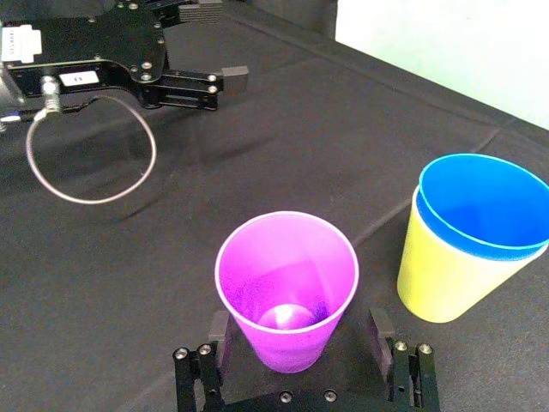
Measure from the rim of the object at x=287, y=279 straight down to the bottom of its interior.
8 cm

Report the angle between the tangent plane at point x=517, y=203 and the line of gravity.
8 deg

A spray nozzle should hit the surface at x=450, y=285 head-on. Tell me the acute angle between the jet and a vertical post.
82 deg

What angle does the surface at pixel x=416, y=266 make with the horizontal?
82 deg

